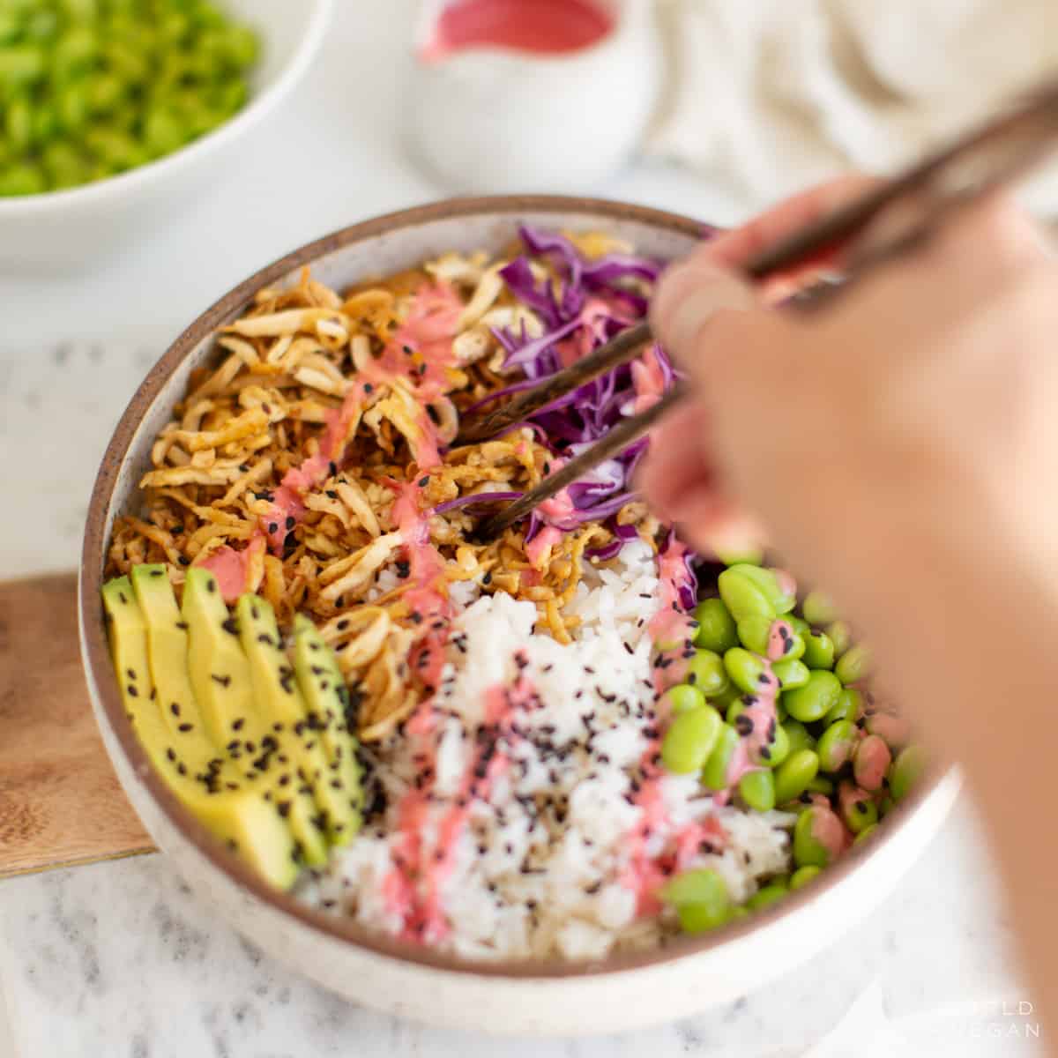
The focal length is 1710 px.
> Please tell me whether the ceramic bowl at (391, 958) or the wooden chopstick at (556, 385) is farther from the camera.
the wooden chopstick
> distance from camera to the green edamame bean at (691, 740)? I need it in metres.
around 0.344 metres
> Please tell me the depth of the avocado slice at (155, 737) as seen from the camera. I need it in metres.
around 0.340 metres
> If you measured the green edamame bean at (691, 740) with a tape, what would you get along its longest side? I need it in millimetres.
around 15 millimetres
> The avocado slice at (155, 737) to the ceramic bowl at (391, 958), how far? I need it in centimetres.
around 6.8 centimetres
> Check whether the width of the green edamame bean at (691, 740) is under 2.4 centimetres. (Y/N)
Y
